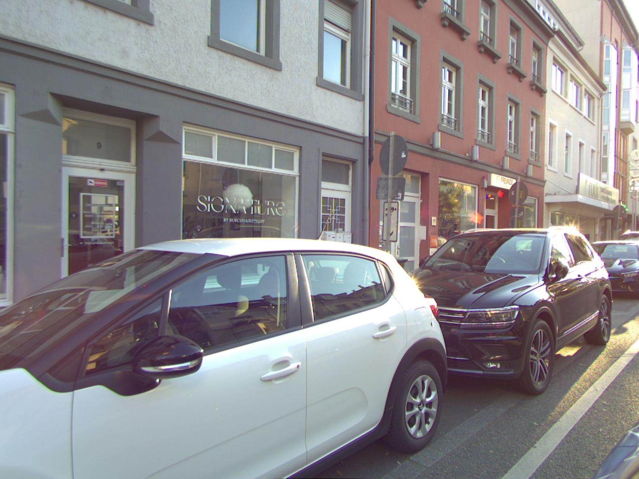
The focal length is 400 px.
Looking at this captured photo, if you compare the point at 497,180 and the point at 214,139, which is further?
the point at 497,180

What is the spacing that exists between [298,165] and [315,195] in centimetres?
67

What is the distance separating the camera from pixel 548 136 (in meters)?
17.1

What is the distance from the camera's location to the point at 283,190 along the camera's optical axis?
8.29m

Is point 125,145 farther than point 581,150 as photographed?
No

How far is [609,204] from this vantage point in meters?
19.7

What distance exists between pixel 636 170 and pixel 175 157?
35047 millimetres

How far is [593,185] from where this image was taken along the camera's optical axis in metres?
17.7

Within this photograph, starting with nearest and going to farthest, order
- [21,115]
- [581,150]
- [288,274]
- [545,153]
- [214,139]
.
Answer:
1. [288,274]
2. [21,115]
3. [214,139]
4. [545,153]
5. [581,150]

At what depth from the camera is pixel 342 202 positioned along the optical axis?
930 cm

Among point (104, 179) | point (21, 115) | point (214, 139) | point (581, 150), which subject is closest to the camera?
point (21, 115)

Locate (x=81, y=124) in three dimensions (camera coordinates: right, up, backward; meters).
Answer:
(-3.41, 1.58, -5.68)

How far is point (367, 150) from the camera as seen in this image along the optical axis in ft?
29.1

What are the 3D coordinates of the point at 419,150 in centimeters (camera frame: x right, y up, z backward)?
(263, 225, -1038)

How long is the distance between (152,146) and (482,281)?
487 cm

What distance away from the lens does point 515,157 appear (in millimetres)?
14761

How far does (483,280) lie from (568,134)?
19532mm

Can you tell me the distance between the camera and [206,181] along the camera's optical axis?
37.4ft

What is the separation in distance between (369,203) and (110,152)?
521cm

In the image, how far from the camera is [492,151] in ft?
43.9

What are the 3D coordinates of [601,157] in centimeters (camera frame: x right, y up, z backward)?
(1677, 471, -2340)

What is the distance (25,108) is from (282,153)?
4.27 meters

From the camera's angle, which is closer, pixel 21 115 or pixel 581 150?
pixel 21 115
